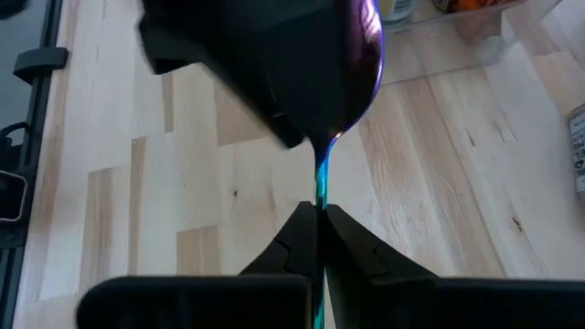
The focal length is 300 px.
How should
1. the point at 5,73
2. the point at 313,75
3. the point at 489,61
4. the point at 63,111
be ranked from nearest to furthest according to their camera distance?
1. the point at 313,75
2. the point at 489,61
3. the point at 63,111
4. the point at 5,73

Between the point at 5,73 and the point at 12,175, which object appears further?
the point at 5,73

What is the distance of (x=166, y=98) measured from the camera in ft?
1.019

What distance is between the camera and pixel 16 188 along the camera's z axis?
270 millimetres

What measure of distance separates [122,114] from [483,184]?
0.351m

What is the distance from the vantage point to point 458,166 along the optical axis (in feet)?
0.833

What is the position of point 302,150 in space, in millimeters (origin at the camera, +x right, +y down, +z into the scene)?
(8, -15, 275)

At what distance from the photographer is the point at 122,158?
0.291 m

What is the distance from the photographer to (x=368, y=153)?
26.6 centimetres

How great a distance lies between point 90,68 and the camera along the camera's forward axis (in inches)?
13.22

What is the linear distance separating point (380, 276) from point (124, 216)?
274 mm

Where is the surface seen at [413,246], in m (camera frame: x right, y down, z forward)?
(0.096, 0.064, 0.236)

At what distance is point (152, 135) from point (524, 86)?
361 mm

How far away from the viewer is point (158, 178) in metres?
0.280

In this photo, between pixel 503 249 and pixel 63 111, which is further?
pixel 63 111

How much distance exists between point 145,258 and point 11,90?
269mm

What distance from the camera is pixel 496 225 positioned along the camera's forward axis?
0.770ft
